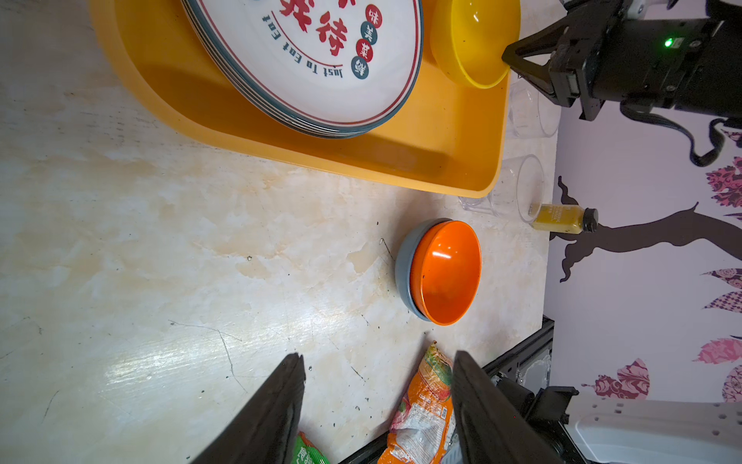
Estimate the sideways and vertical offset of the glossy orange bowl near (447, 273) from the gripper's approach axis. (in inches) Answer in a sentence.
Move the gripper 4.0 inches to the right and 4.9 inches down.

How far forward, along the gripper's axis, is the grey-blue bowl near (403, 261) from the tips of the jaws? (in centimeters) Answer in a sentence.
Depth-wise, along the approach, the grey-blue bowl near (403, 261) lies in front of the fingers by 17.9 centimeters.

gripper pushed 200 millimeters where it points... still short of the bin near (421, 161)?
Yes

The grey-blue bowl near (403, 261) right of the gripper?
Yes

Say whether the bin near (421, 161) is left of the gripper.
No

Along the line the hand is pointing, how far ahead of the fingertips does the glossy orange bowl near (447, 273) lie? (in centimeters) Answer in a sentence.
The approach-axis offset between the TCP and the glossy orange bowl near (447, 273) is 21.8 centimeters.

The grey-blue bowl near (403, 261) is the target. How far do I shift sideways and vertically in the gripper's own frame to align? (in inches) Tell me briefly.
It's 1.4 inches to the right and 3.1 inches down.

